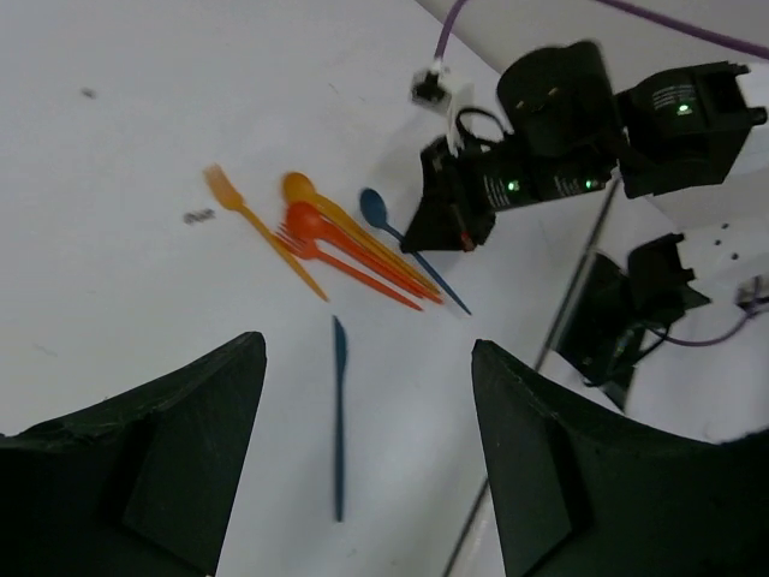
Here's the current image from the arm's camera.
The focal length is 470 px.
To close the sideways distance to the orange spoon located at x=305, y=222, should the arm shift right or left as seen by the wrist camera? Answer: left
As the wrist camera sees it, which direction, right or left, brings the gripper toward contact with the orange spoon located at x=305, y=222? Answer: left
